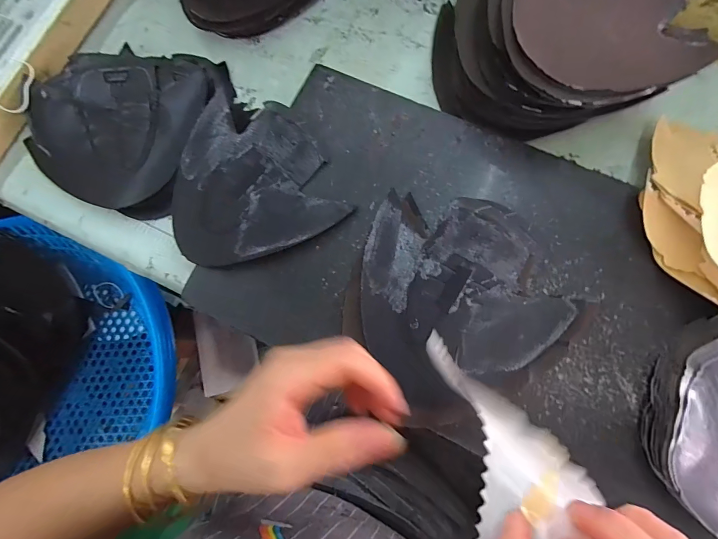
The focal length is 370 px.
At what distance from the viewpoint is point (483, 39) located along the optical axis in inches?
14.61

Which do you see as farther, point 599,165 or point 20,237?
point 20,237

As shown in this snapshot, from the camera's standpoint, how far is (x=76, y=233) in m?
0.420

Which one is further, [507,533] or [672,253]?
[672,253]

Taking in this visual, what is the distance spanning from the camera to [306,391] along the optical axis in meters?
0.190

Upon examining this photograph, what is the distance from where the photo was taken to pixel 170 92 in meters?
0.426

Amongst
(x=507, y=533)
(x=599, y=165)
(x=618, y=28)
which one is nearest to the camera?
(x=507, y=533)

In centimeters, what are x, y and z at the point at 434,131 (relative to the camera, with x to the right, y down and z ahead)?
(8.0, -14.6, 39.0)

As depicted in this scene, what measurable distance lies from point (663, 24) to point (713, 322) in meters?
0.280

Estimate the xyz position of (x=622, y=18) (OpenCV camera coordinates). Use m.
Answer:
(0.244, -0.231, 0.340)

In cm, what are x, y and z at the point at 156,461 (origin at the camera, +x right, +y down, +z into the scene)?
(-11.7, 11.1, 21.3)

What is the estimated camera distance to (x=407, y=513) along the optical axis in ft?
1.118

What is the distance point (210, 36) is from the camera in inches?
18.21

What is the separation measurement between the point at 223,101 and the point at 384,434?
38.9 centimetres

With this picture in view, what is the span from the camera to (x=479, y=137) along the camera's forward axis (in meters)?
0.387

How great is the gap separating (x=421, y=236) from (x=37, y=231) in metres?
0.643

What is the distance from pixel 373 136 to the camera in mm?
392

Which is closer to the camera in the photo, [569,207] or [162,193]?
[569,207]

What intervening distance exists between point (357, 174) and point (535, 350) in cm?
23.8

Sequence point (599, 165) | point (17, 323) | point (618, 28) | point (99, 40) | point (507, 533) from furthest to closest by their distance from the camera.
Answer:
point (17, 323), point (99, 40), point (599, 165), point (618, 28), point (507, 533)

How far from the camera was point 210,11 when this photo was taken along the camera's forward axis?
42.8 cm

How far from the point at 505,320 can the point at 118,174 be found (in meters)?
0.454

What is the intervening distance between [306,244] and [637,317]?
1.045 feet
